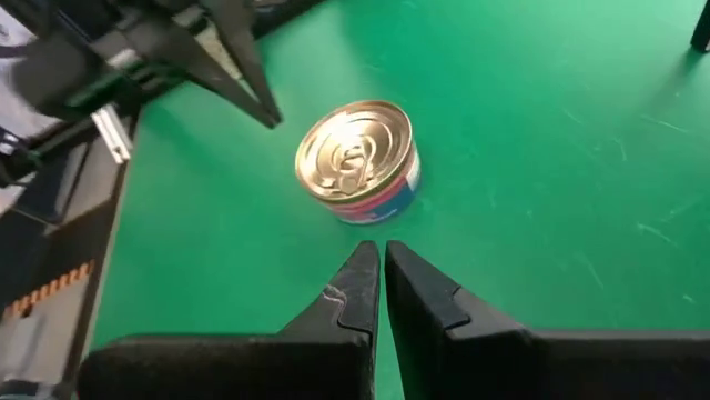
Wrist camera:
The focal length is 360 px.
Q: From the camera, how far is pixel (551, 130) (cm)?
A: 24
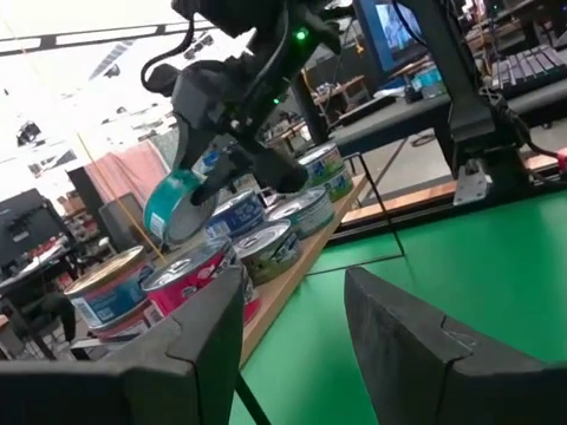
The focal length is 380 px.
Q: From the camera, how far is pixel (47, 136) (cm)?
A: 448
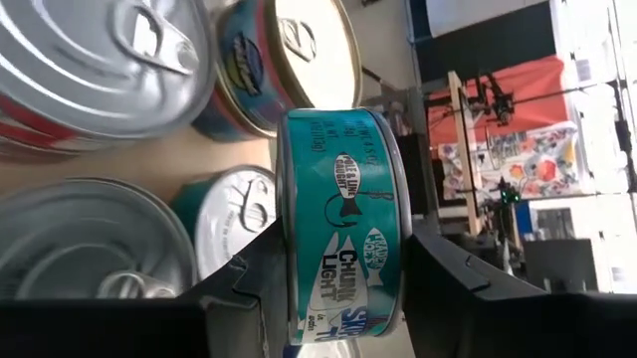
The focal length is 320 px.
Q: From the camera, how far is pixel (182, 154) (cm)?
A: 19
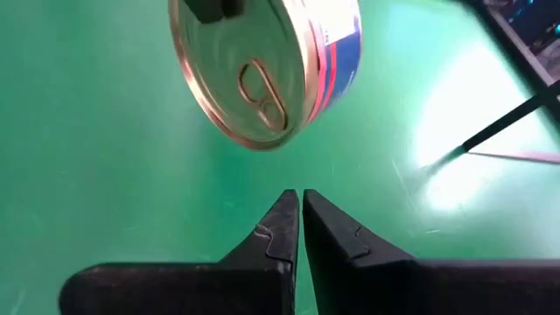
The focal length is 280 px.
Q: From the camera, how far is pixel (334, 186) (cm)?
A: 22
